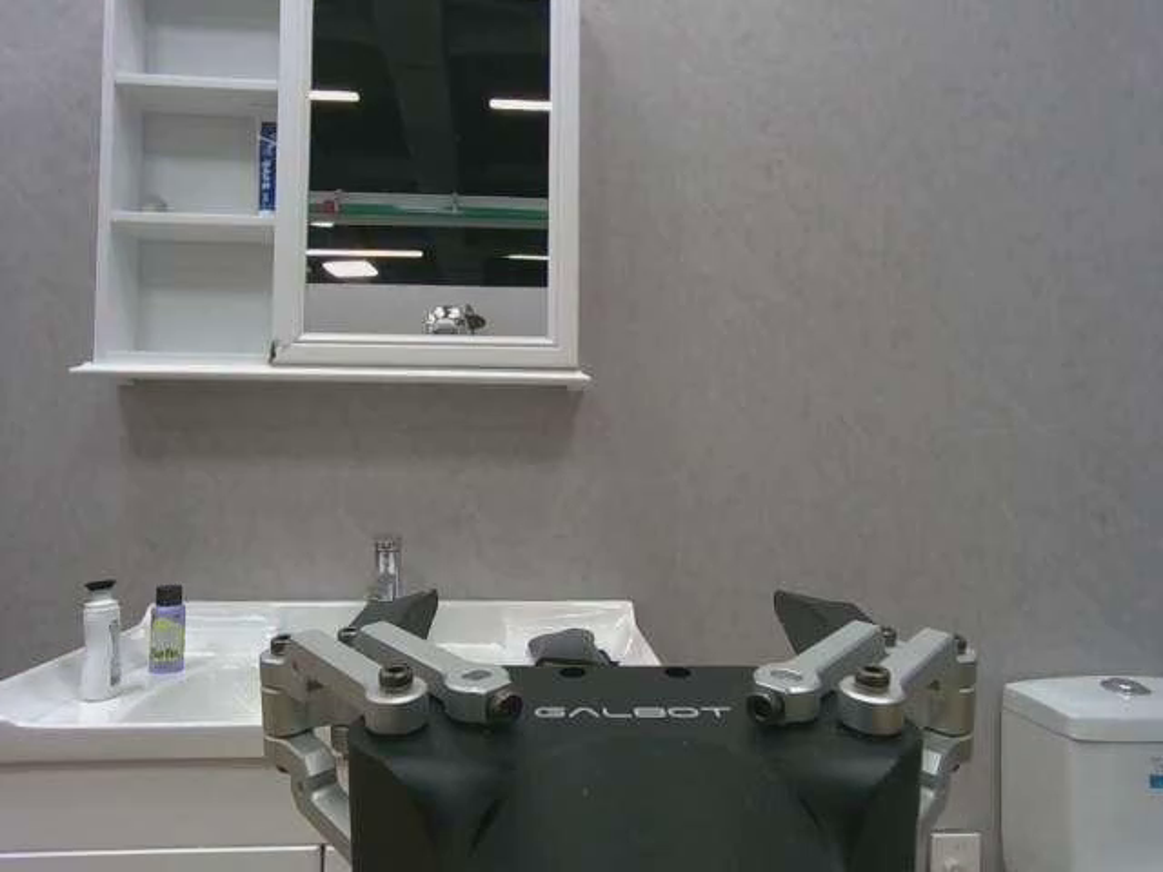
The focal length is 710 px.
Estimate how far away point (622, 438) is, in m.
1.22
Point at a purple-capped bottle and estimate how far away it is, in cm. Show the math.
Pixel: (166, 629)
Endpoints: (167, 585), (167, 673)
Apparent size = 673 − 585 = 88 px
Actual size ≈ 12.2 cm
Depth = focal length × actual size / apparent size = 710 × 12.2 / 88 = 98.4 cm
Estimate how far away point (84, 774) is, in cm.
71.0
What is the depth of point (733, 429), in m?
1.23
